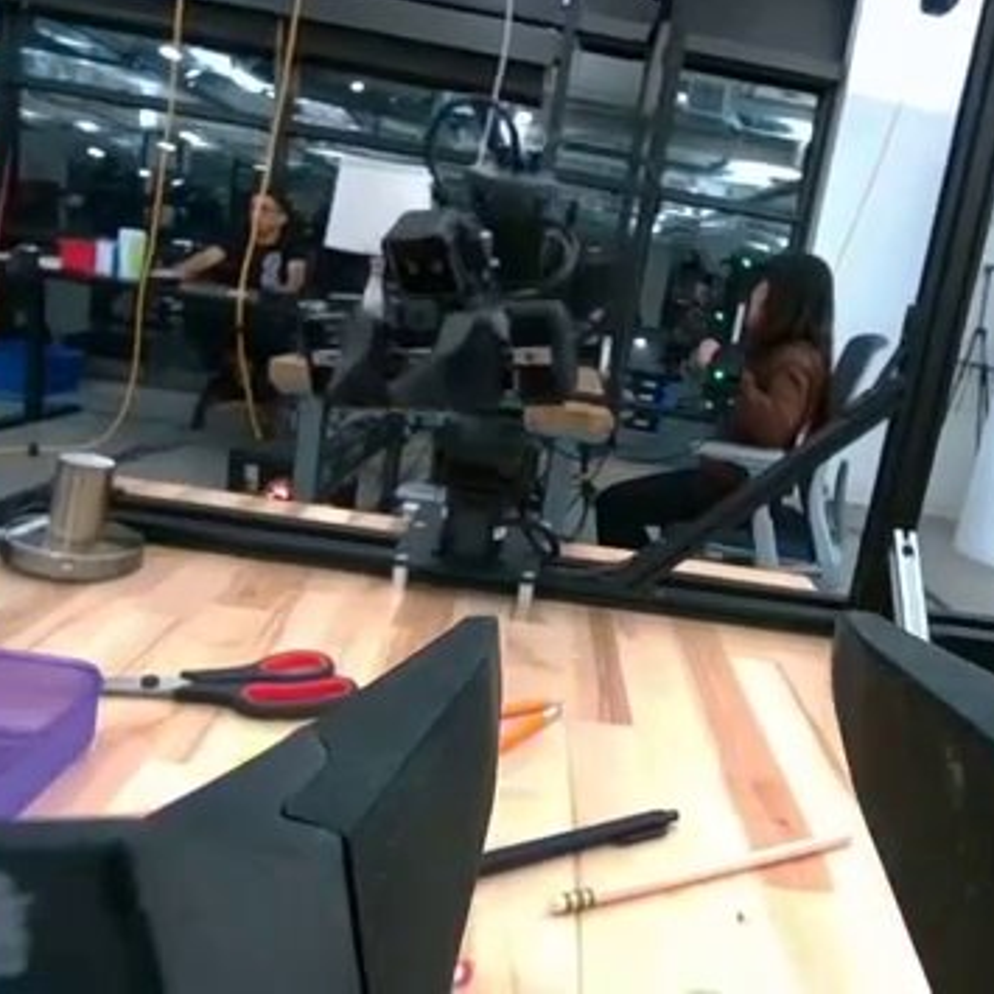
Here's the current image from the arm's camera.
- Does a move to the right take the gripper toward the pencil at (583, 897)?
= No.
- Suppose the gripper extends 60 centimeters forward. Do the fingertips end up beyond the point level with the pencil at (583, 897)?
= Yes.
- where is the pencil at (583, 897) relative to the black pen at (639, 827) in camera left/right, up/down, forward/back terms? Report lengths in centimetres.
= 2.8 to the left, 1.2 down and 5.7 back
